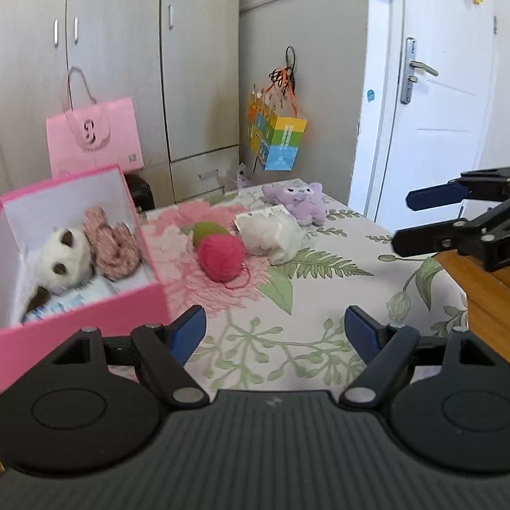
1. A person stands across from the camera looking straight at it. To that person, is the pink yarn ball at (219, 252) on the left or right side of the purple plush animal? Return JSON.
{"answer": "right"}
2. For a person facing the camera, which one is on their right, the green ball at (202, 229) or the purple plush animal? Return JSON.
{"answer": "the green ball"}
